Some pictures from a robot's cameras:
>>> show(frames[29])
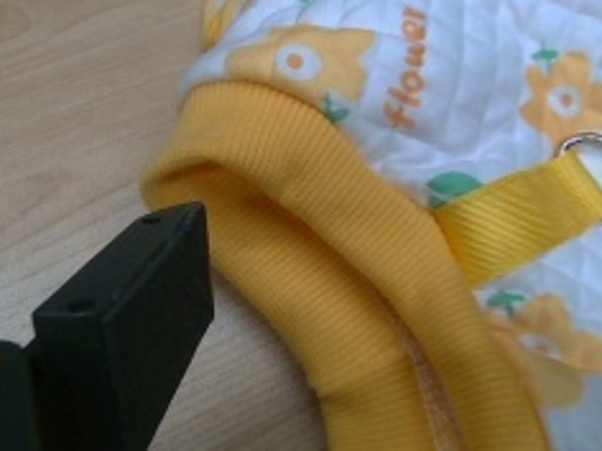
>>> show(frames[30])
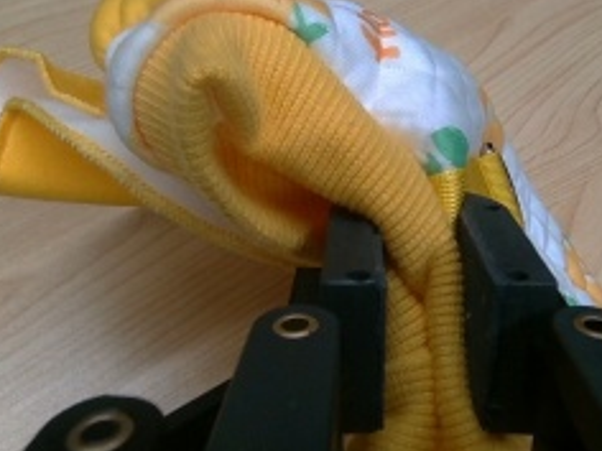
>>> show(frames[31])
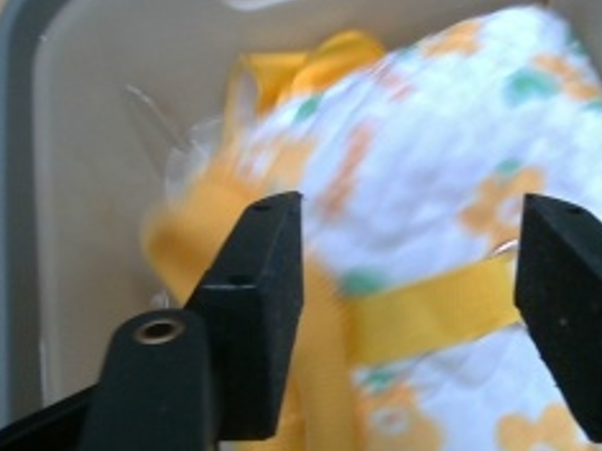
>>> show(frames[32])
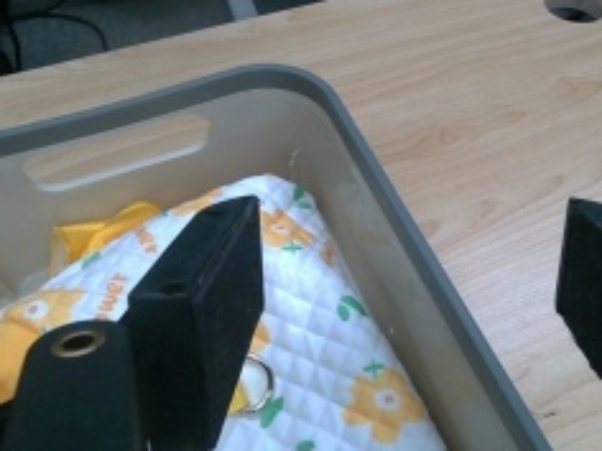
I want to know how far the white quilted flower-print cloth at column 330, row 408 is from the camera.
21 centimeters
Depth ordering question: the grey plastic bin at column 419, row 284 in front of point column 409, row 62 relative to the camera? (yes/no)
yes
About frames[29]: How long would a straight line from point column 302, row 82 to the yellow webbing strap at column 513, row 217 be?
5 centimeters
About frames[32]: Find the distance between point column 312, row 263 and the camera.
24 centimeters
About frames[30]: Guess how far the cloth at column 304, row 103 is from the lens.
9 centimeters
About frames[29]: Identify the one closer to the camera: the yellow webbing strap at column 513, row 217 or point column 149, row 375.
point column 149, row 375
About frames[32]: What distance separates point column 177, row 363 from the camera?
7 centimeters
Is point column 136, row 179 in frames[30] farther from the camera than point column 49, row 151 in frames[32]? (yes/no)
no
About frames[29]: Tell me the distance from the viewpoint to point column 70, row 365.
7 centimeters
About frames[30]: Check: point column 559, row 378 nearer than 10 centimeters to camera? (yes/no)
yes
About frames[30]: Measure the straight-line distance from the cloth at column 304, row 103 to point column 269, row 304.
12 centimeters
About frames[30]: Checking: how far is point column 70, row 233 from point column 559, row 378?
19 centimeters
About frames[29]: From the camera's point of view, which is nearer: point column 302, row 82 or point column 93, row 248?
point column 302, row 82
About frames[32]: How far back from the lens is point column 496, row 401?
16 centimeters
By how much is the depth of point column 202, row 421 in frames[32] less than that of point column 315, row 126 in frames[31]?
9 centimeters
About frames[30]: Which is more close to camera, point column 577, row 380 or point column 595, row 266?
point column 577, row 380
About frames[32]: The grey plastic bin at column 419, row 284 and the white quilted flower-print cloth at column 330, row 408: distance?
6 centimeters
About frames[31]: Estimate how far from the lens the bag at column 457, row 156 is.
16 centimeters
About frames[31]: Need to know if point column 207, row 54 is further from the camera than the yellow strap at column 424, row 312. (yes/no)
yes
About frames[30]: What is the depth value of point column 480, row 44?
27 centimeters
